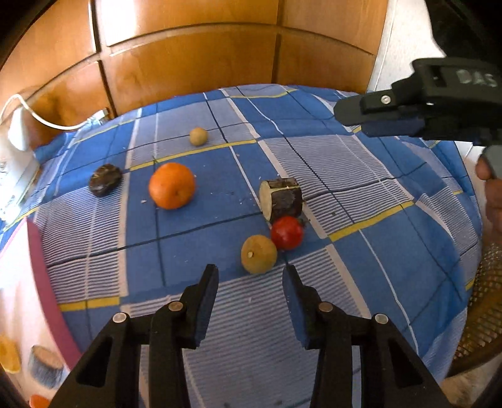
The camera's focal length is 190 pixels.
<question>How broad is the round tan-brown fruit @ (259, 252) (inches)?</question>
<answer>About 1.0in</answer>
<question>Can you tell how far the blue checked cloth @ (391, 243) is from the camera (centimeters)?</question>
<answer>About 15.5cm</answer>
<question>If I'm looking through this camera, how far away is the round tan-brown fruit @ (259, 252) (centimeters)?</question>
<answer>About 12.4cm</answer>
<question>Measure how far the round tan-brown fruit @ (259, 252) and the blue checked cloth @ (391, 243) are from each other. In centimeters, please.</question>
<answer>About 14.0cm</answer>
